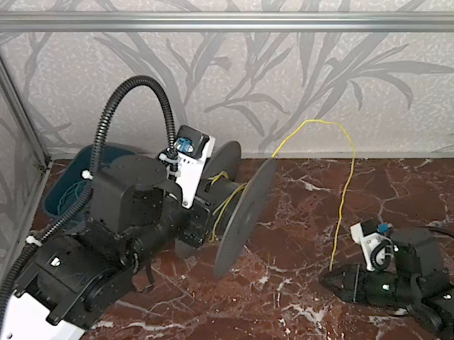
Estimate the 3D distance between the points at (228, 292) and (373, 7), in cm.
67.3
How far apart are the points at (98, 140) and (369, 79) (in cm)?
83.5
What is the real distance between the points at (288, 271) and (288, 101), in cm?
42.2
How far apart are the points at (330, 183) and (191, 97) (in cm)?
41.0
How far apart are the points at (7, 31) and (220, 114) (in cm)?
50.4
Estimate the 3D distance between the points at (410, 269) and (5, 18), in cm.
91.4
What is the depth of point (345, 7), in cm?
97.2
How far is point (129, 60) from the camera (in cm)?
105.6
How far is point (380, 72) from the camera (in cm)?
109.4
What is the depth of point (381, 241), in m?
0.783
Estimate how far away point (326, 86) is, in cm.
112.1
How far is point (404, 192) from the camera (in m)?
1.168
